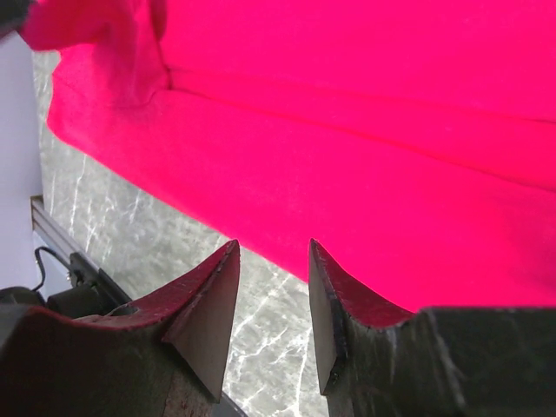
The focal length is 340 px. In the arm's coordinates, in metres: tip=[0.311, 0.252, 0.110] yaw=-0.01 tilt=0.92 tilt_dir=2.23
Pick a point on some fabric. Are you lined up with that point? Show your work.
Fabric: pixel (383, 130)
Spot straight below the gripper: (368, 213)
Error right in the image ≈ 0.007 m
Error up in the image ≈ 0.052 m
Image right, in the arm's axes = (cos(yaw), sin(yaw)) = (cos(-0.01), sin(-0.01)) = (1.000, -0.010)
Image up, in the arm's axes = (-sin(yaw), cos(yaw)) = (0.010, 1.000)
Move = error right × image right + error up × image up = 0.007 × (1.000, -0.010) + 0.052 × (0.010, 1.000) = (0.008, 0.052) m
New position = tip + move = (0.311, 0.252) + (0.008, 0.052) = (0.319, 0.304) m
Length of the move = √(0.008² + 0.052²) = 0.053 m
Lined up (within 0.02 m)? 0.053 ≥ 0.02, so no
